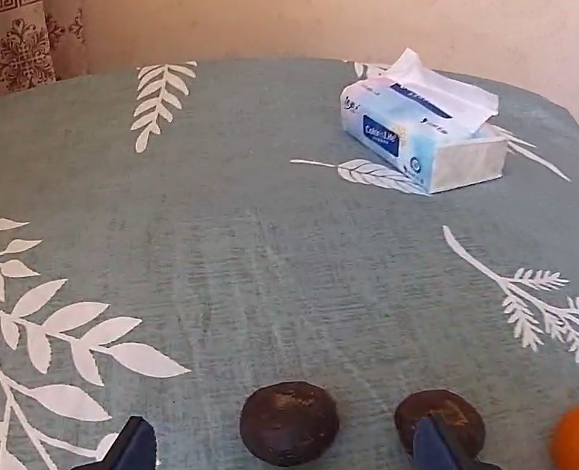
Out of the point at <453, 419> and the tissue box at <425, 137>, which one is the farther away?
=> the tissue box at <425, 137>
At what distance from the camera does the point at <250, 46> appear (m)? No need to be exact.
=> 1.05 m
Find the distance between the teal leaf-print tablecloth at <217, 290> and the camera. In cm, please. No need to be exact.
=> 25 cm
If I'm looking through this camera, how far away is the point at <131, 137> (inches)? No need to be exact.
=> 15 in
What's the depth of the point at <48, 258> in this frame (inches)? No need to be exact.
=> 10 in
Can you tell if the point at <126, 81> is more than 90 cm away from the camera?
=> no
